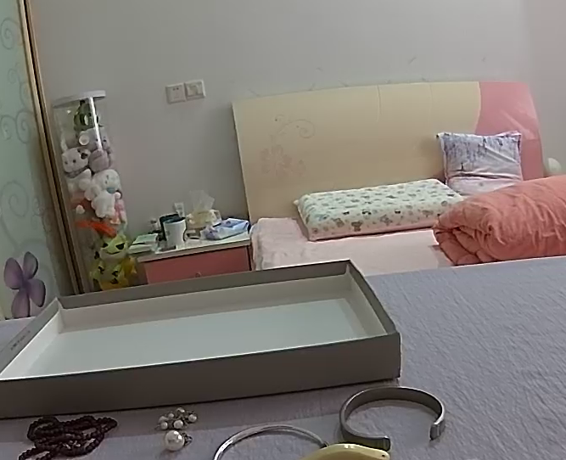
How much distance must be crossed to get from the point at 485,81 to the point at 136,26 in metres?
1.683

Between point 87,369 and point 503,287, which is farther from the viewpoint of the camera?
point 503,287

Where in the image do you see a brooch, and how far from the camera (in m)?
(178, 419), 0.327 m

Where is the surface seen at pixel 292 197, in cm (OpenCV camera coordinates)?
(4.3, -15.0, 239.7)

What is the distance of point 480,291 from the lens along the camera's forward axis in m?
0.517

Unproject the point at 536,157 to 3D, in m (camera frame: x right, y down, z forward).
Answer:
(1.265, -0.402, 2.391)

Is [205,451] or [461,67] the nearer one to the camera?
[205,451]

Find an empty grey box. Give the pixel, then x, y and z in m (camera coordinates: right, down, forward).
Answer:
[195,382], at (-0.060, 0.105, 0.348)

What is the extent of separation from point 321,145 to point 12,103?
1.377 metres

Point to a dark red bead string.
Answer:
(69, 436)

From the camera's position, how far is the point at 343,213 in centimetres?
201.8

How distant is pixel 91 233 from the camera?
87.87 inches

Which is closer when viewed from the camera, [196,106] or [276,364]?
[276,364]

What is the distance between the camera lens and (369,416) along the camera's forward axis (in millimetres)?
318

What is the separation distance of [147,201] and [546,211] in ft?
5.799

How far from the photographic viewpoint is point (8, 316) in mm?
1676

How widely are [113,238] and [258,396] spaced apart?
2048 millimetres

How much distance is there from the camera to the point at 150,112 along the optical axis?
236.0 centimetres

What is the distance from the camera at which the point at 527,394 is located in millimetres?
316

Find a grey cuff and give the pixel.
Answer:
(389, 415)

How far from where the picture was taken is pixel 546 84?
246.5 cm
